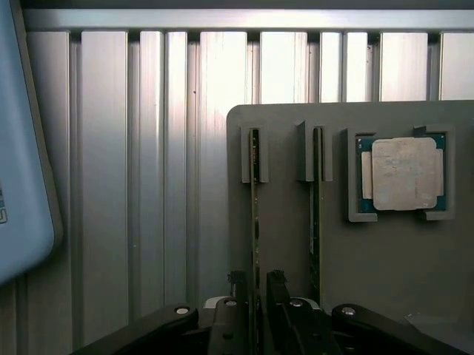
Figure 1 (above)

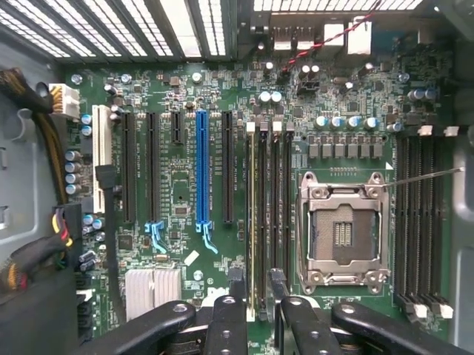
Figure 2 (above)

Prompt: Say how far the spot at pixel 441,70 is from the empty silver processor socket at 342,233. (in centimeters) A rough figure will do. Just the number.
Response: 16

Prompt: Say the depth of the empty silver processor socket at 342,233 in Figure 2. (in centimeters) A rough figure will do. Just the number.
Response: 24

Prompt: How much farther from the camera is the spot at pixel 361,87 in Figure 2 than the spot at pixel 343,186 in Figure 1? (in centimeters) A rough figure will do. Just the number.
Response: 5

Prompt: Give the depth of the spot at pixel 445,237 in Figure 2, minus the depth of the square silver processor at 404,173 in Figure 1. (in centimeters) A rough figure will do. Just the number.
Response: 7

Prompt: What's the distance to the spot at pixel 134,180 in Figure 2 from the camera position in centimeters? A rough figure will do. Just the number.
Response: 24

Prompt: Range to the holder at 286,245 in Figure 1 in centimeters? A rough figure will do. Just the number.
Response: 19

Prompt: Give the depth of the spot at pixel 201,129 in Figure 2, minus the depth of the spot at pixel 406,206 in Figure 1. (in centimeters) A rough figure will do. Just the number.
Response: 6

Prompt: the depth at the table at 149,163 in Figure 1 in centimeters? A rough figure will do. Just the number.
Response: 20

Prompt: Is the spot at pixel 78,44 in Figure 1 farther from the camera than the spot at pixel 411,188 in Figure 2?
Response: No

